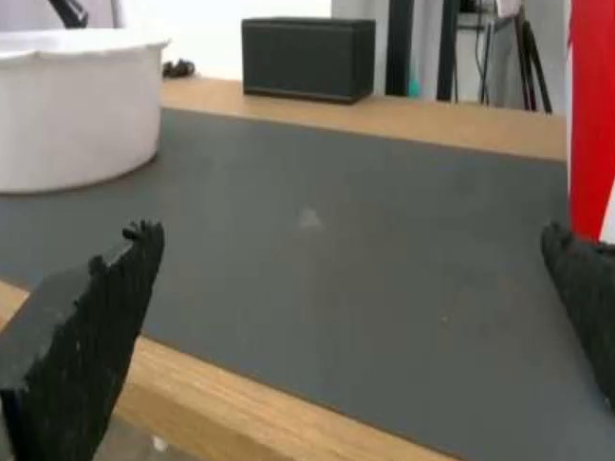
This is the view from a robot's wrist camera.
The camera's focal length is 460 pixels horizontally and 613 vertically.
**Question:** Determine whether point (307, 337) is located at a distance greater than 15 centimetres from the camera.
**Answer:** Yes

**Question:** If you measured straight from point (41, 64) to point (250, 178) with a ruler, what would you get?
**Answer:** 19.4 centimetres

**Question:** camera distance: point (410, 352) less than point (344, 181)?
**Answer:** Yes

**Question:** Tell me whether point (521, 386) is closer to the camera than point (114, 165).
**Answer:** Yes

